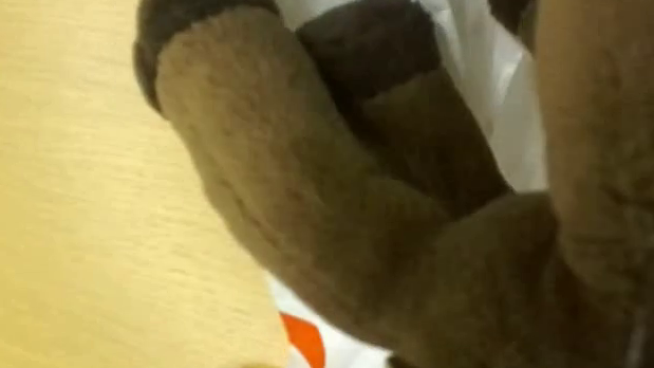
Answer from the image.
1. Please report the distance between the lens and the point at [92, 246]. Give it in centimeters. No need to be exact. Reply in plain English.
The depth of the point at [92, 246] is 38 centimeters.
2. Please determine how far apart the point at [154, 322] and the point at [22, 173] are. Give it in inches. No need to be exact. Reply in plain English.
A straight line from the point at [154, 322] to the point at [22, 173] would be 4 inches long.
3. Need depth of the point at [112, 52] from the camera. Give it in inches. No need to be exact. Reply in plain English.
From the lens, the point at [112, 52] is about 14 inches away.
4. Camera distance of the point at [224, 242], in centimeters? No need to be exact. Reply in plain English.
The camera sees the point at [224, 242] at a depth of 33 centimeters.
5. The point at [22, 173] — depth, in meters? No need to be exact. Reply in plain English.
From where the picture was taken, the point at [22, 173] is about 0.40 meters away.
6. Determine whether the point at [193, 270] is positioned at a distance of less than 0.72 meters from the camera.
Yes
